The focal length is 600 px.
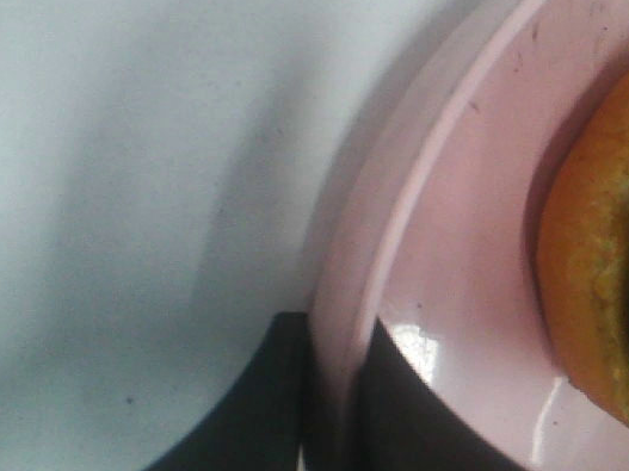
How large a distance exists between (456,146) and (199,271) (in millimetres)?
60

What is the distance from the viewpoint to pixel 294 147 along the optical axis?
4.79 inches

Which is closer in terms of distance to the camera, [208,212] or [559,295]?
[208,212]

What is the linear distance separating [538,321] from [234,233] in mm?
83

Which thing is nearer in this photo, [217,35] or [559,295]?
[217,35]

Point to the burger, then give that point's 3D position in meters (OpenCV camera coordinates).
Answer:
[609, 247], at (0.065, 0.003, 0.132)

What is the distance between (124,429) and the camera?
119 mm

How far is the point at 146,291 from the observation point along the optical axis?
114 mm

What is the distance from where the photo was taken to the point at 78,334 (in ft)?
0.360

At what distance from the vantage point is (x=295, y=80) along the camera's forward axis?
0.118 meters

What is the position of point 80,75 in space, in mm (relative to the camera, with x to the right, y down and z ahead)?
(-39, -27, 99)

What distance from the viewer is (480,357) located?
0.468ft

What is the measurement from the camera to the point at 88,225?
0.347 feet

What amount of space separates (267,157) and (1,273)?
2.01 inches

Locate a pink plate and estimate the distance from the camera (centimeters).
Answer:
(466, 283), 13.7 centimeters

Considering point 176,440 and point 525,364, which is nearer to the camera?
point 176,440

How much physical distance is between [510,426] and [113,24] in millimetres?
128

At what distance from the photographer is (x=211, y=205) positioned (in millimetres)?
116

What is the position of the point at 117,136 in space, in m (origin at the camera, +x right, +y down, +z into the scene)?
(-0.034, -0.017, 0.104)
